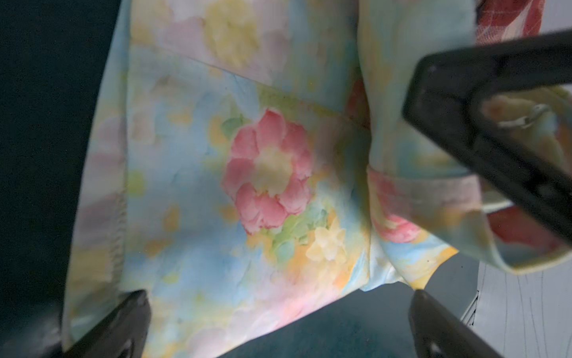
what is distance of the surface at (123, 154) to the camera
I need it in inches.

3.2 inches

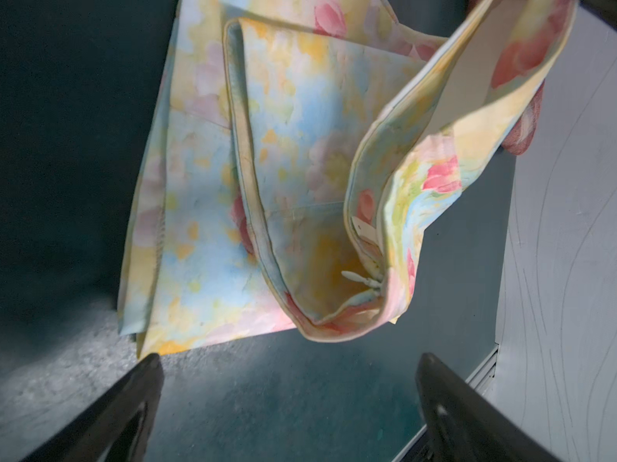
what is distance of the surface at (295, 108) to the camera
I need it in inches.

5.6 inches

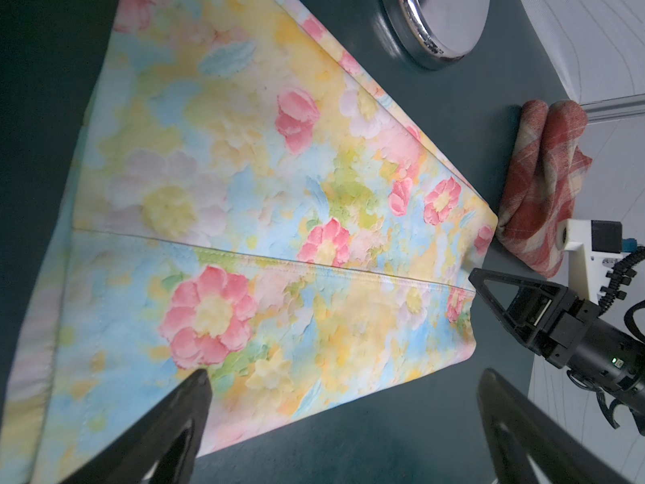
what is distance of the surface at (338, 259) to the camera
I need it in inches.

7.7 inches

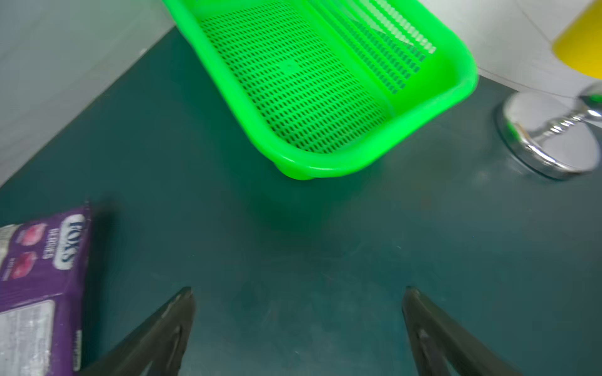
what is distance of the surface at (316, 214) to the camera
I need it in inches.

9.1 inches

